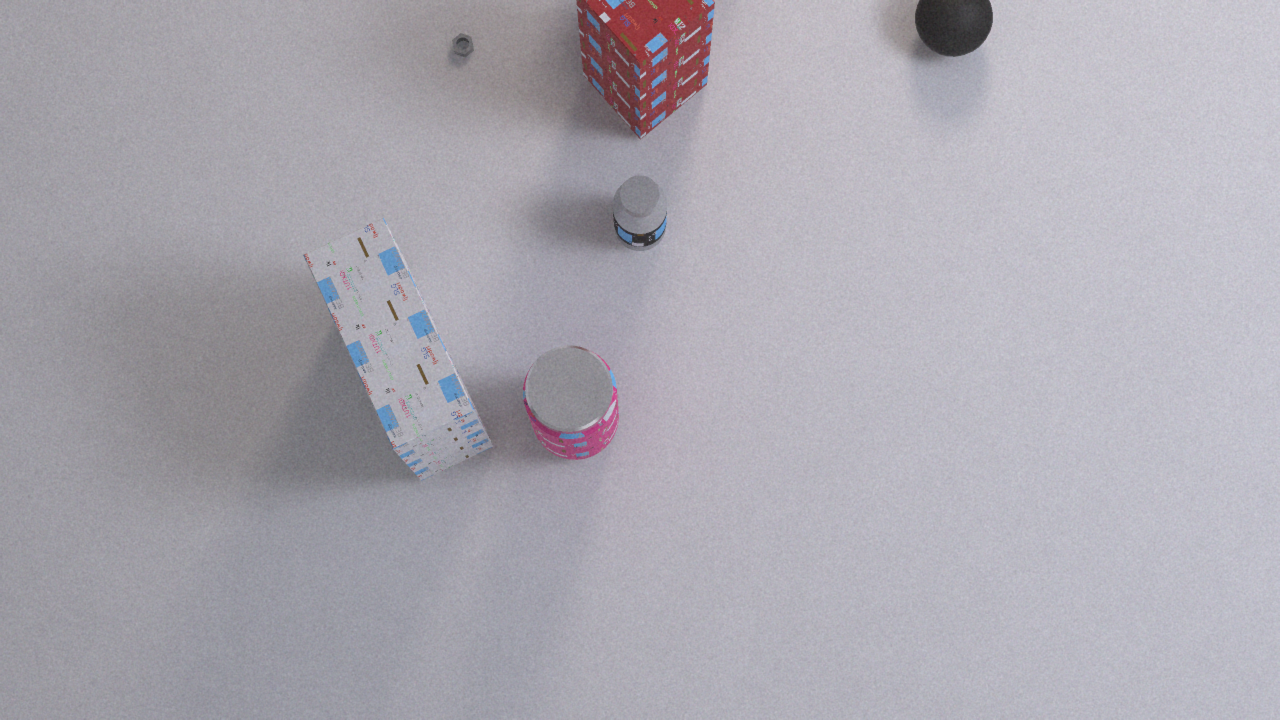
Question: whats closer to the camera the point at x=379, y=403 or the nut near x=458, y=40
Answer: point at x=379, y=403

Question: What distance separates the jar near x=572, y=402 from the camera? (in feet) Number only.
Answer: 5.1

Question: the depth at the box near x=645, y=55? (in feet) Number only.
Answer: 5.0

